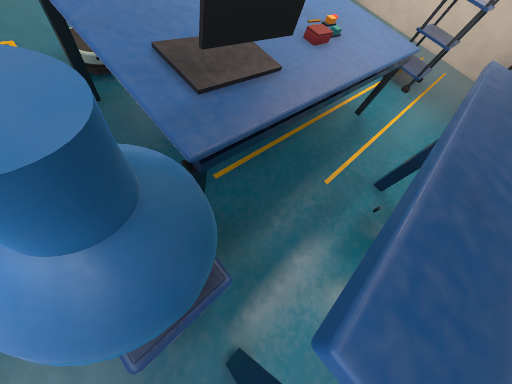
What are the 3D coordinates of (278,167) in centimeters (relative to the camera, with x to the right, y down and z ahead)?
(20.0, -21.8, 176.9)

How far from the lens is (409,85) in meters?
3.265

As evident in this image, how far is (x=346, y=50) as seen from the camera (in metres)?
1.397

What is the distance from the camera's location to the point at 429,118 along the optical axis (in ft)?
10.197

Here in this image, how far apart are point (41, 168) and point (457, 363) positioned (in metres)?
0.412

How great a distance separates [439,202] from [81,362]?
575mm

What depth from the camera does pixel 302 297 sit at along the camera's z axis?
1282 millimetres

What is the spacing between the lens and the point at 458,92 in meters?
4.090

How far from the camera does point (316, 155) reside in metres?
1.982

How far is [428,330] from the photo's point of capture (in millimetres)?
232

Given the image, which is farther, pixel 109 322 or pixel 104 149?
pixel 109 322

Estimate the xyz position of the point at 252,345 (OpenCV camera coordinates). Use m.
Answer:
(-0.019, 0.839, 1.088)

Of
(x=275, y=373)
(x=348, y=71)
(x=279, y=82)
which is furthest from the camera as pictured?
(x=348, y=71)

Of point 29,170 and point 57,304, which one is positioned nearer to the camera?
point 29,170

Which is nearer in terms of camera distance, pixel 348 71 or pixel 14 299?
pixel 14 299

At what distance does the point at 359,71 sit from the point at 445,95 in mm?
4021

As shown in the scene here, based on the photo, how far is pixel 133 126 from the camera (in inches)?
61.77

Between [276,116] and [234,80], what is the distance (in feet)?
0.770

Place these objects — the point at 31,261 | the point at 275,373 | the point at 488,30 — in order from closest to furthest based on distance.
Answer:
the point at 31,261 → the point at 275,373 → the point at 488,30

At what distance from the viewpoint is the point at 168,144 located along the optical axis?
157.5 centimetres

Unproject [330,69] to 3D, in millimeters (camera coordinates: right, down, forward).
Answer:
(442, -727, 1182)

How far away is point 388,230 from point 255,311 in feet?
3.575

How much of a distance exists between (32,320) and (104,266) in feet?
0.250
